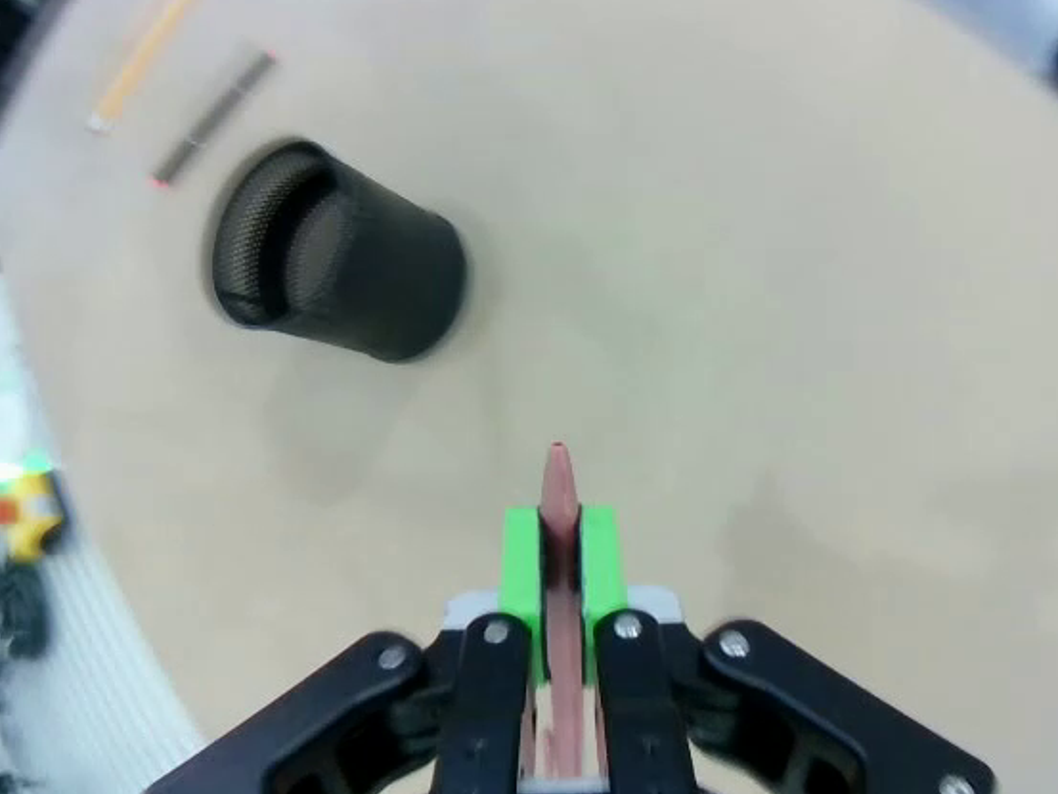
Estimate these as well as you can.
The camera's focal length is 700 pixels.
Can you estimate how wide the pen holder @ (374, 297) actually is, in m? 0.07
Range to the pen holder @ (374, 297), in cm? 29
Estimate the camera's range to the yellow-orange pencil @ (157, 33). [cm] 50
